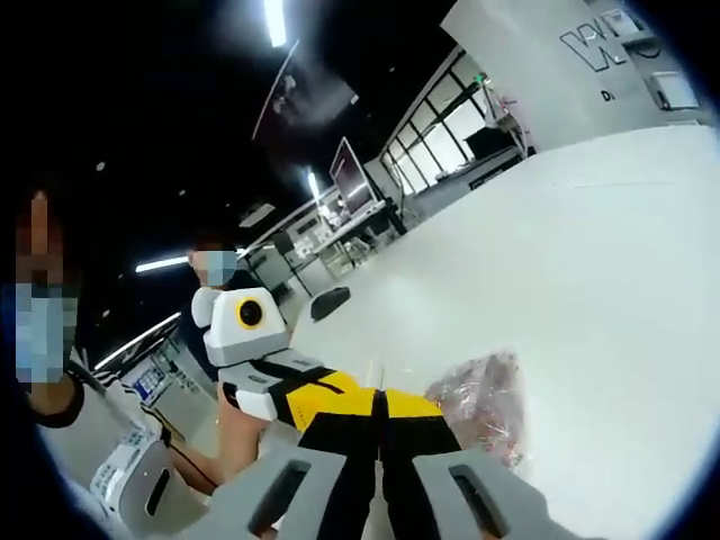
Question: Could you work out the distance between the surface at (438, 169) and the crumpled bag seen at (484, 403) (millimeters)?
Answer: 5259

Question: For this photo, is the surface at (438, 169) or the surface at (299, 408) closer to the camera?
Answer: surface at (299, 408)

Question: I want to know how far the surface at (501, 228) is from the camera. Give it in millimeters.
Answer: 338

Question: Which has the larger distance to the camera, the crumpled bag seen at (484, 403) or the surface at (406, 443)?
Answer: crumpled bag seen at (484, 403)

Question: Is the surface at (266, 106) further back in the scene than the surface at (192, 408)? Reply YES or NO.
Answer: NO.

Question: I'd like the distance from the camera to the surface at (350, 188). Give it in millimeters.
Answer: 828

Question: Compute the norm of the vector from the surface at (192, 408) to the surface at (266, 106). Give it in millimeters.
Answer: 5139

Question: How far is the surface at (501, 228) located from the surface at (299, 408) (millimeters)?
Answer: 367

